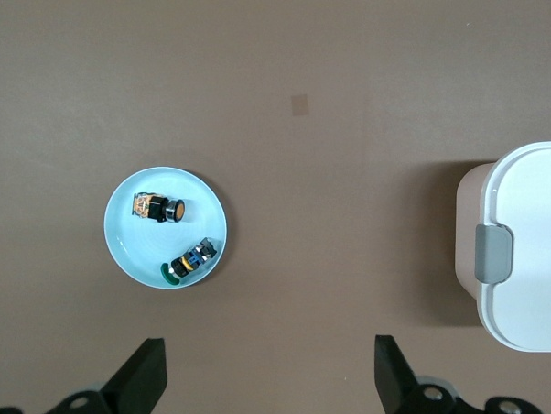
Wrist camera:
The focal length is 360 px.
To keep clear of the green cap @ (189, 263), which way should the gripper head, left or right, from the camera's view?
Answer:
Right.
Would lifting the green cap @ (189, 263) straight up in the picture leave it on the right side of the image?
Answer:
No.
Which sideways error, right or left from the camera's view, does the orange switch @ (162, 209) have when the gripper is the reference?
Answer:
Left.
